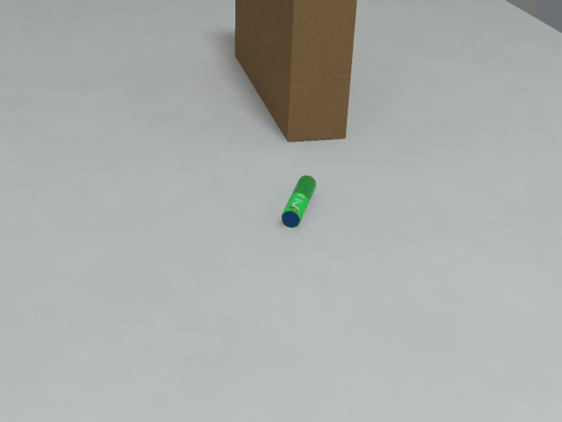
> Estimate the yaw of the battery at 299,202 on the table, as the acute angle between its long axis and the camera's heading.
Approximately 12°
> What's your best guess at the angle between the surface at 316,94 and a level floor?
Approximately 90°
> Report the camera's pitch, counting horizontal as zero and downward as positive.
Approximately 28°
